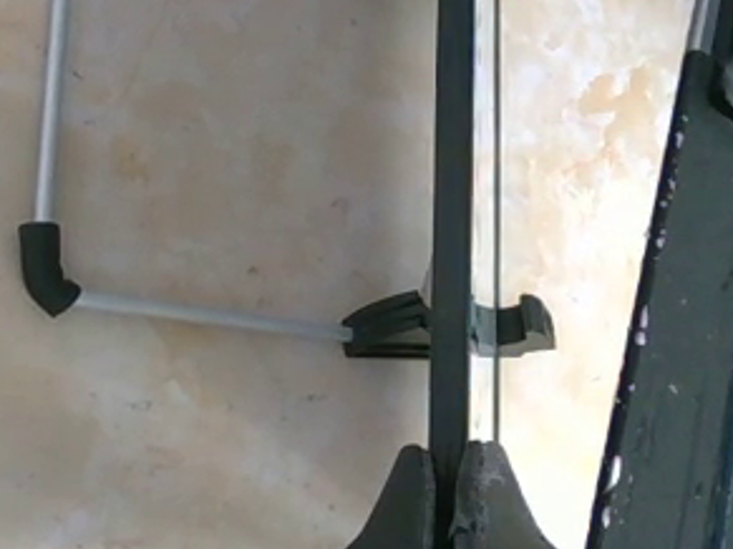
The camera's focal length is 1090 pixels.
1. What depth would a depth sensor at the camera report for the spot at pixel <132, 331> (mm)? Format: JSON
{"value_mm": 318}
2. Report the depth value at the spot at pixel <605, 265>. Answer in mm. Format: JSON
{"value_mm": 436}
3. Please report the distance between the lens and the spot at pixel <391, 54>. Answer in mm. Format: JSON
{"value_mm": 396}
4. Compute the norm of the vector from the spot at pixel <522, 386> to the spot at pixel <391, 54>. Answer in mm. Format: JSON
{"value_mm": 129}
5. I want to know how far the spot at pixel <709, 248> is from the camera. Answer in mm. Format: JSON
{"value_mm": 473}
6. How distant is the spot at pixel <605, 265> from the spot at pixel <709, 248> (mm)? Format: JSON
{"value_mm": 66}
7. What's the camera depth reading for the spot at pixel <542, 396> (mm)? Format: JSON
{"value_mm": 401}
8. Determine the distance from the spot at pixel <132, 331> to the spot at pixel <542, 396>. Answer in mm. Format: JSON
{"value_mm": 159}
